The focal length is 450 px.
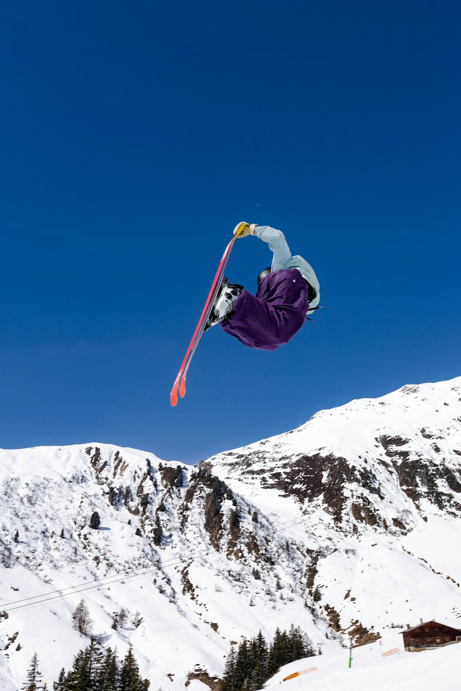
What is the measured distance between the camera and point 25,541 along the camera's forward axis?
79062 millimetres

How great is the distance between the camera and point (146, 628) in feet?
211

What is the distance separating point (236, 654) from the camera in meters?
56.7

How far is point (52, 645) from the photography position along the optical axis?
183 feet

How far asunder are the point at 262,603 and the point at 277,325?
264 feet

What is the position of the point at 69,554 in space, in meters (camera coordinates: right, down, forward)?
(-28.94, 37.55, 79.94)

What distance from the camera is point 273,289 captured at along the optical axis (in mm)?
7578

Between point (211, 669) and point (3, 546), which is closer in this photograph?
point (211, 669)

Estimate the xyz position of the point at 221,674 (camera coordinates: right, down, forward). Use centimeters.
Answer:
(-117, 4077, 5516)

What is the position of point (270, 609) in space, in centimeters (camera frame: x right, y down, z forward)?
(661, 4333, 7294)

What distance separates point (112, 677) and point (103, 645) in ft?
66.9

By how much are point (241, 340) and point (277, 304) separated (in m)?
0.92

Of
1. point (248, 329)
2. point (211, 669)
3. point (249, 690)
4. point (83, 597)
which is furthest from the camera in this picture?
point (83, 597)

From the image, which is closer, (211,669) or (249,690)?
(249,690)

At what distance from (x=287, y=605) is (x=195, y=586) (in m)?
16.2

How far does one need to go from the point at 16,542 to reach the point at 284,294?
8787 cm

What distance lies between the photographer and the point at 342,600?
256 ft

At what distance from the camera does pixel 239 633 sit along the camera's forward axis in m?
65.2

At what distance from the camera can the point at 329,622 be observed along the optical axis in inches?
2859

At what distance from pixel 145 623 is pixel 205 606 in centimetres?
1093

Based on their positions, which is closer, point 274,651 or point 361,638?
point 274,651

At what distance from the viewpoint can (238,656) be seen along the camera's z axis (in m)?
53.9

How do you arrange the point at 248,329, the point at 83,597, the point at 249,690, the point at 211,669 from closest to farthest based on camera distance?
the point at 248,329
the point at 249,690
the point at 211,669
the point at 83,597
